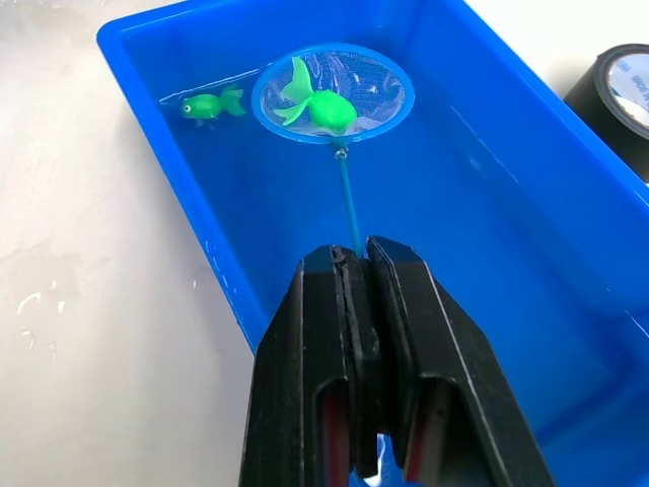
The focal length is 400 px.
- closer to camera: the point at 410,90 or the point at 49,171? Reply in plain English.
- That would be the point at 410,90.
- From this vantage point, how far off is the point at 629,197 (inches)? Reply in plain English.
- The point at 629,197 sits about 7.3 inches away.
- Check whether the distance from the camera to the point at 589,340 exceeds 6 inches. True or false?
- true
